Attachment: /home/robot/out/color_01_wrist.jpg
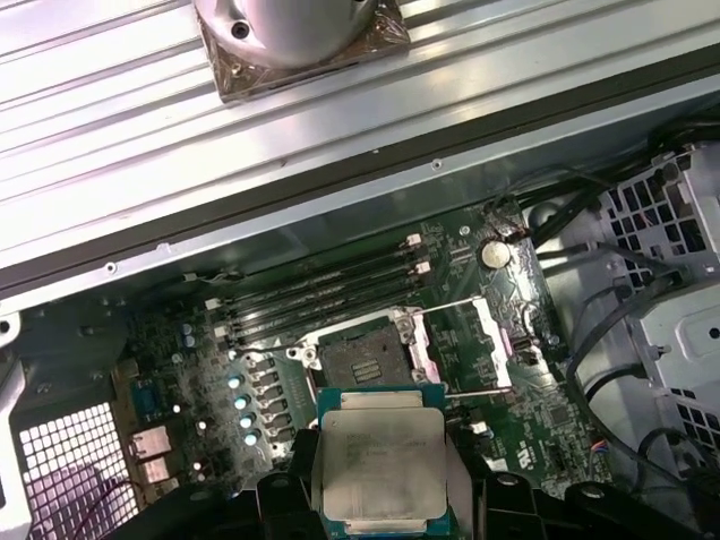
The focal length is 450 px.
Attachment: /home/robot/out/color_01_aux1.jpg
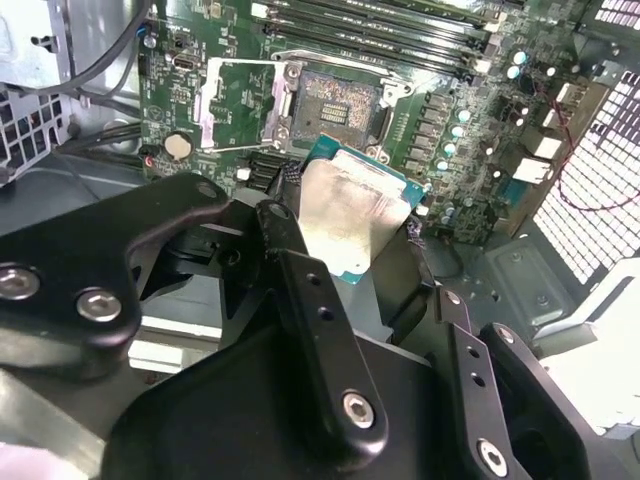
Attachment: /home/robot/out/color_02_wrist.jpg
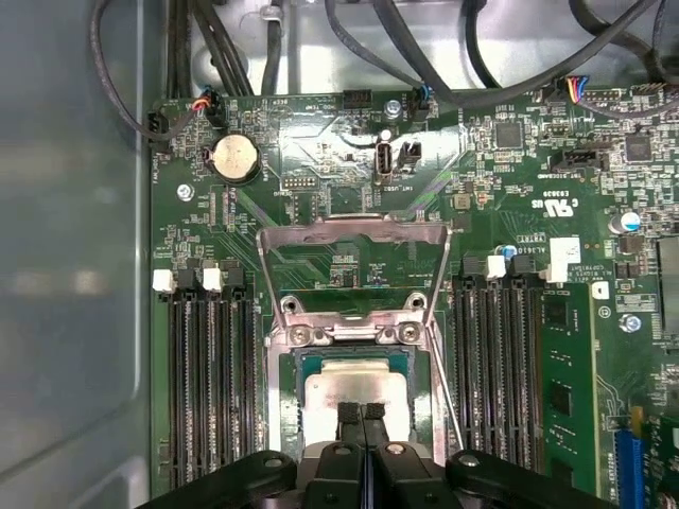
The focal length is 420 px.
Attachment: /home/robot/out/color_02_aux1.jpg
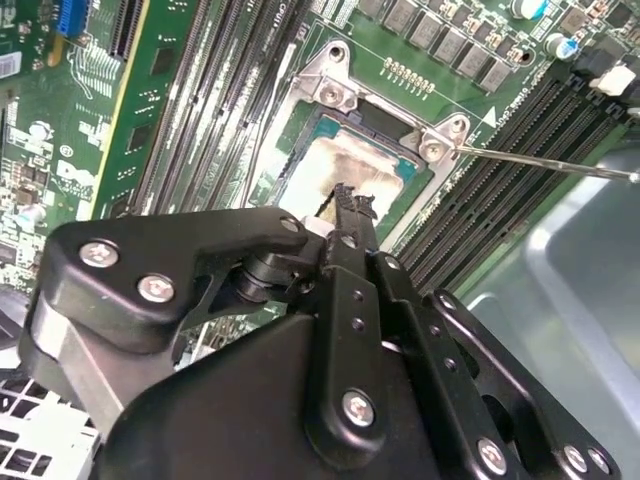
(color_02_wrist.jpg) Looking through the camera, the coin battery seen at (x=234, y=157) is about 18.4 cm away.
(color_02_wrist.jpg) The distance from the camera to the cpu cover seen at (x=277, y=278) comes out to 18.5 cm.
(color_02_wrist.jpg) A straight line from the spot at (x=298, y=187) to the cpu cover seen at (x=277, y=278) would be 4.2 cm long.
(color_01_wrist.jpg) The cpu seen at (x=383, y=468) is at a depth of 15.3 cm.
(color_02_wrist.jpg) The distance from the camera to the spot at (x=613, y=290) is 18.3 cm.
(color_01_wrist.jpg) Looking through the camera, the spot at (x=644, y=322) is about 24.1 cm away.
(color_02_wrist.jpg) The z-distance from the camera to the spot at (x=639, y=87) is 18.8 cm.
